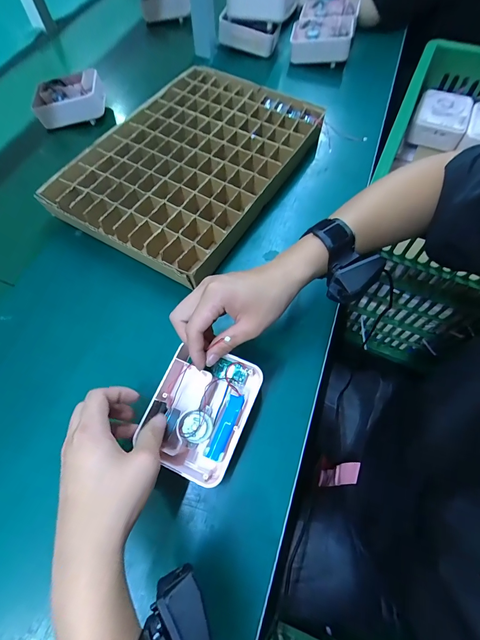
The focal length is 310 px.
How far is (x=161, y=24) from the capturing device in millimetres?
842

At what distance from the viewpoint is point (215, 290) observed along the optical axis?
289 millimetres

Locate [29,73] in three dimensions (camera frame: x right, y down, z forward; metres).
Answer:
(-0.533, -0.624, 0.780)

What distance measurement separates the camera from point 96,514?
21.0cm

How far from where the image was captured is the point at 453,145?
615 mm

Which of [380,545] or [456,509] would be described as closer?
[456,509]

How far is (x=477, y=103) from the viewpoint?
24.11 inches

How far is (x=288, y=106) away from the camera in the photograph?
1.800 ft

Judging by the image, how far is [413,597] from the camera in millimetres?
284

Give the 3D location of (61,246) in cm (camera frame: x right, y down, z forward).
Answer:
(-26.6, -11.0, 45.9)

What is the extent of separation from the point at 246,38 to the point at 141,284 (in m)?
0.630

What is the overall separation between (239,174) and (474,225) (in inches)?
13.12

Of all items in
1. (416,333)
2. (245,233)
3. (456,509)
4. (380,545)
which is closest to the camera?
(456,509)

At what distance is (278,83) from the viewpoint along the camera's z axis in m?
0.748

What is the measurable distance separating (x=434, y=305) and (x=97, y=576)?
59.4cm

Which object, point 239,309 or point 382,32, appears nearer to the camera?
point 239,309

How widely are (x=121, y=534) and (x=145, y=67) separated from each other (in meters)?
1.355

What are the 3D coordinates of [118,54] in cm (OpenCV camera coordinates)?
(-44.5, -97.6, 112.9)

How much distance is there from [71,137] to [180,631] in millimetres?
786

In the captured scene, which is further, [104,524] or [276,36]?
[276,36]

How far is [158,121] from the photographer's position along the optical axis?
21.88 inches

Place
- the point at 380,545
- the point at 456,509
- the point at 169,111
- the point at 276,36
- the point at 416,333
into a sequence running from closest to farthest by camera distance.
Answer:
the point at 456,509 → the point at 380,545 → the point at 169,111 → the point at 416,333 → the point at 276,36

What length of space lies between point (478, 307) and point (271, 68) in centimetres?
69.7
